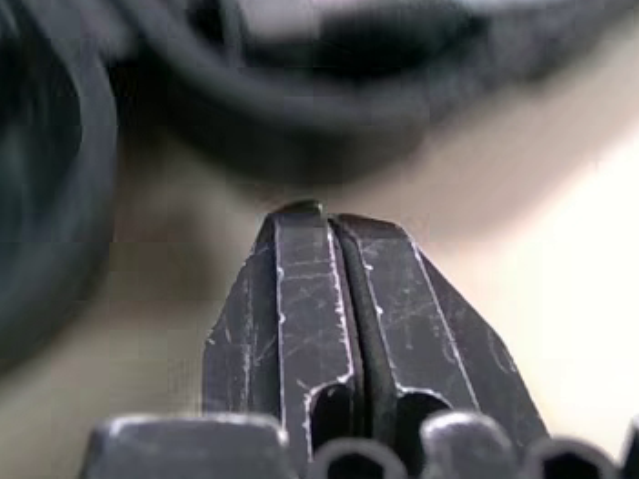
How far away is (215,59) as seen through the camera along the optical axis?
0.097 meters

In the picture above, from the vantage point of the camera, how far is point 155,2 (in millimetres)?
100

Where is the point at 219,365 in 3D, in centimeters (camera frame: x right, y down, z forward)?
(-0.9, 1.2, 6.8)

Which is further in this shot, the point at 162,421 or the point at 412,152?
the point at 412,152

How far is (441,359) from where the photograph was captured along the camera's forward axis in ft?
0.217

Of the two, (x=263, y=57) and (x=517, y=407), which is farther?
(x=263, y=57)

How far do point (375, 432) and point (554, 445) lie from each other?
0.054 feet

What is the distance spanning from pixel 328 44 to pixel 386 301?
0.169ft

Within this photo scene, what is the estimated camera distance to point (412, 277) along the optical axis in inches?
2.97

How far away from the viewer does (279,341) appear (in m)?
0.067

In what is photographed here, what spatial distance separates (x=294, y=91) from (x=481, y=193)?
0.143 ft

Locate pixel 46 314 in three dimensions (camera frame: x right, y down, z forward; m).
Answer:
(-0.033, 0.009, 0.085)

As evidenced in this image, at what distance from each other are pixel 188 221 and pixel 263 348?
5.5 centimetres

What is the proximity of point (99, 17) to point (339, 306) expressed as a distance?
5.7 cm

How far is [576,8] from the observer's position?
119mm

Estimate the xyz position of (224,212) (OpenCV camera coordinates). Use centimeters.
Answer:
(-1.6, -0.5, 12.2)

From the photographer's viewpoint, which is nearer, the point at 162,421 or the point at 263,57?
the point at 162,421

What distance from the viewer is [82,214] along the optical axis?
82mm

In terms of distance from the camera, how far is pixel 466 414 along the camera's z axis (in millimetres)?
55

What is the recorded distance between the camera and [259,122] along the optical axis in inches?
3.87
